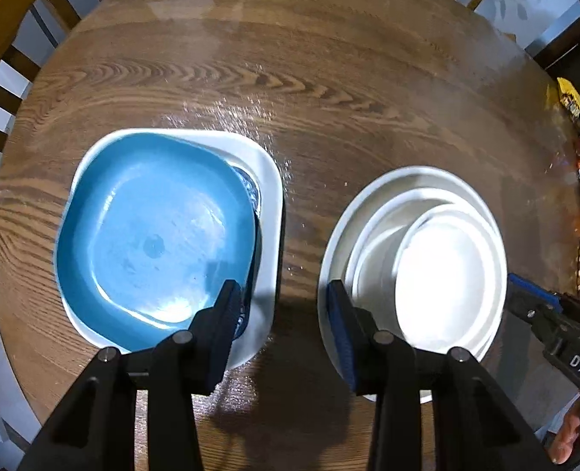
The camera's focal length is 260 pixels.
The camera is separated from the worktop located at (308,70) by 19.2 cm.
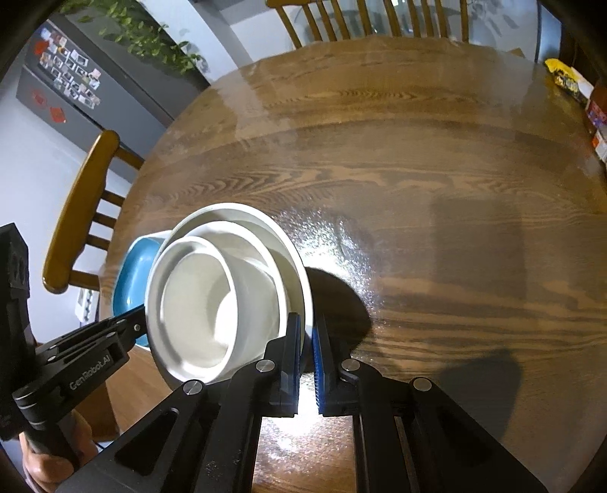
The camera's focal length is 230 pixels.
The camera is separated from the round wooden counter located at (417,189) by 18.5 cm.
